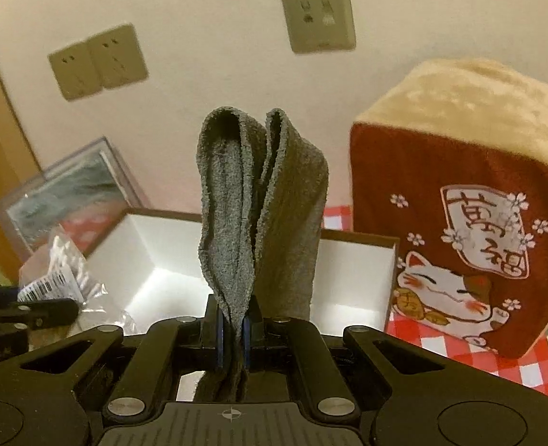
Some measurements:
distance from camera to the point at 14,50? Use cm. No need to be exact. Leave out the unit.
44

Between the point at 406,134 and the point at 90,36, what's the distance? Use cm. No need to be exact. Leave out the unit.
46

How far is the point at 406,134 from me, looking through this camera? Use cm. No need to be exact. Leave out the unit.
26

